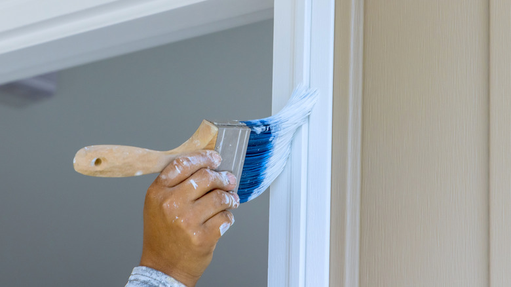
The length of the paintbrush is what?
=> 24.7 centimeters.
Give the depth of the paintbrush relative to the camera.
=> 65.0 centimeters.
How long is it, the metal ferrule?
=> 7.3 centimeters.
Tell me how wide the blue bristles is.
=> 6.4 centimeters.
Can you tell how far the metal ferrule is from the camera?
=> 65.7 centimeters.
Sanity check: how long is the wooden brush handle really?
=> 13.2 centimeters.
Please tell me how long the blue bristles is.
=> 15.1 centimeters.
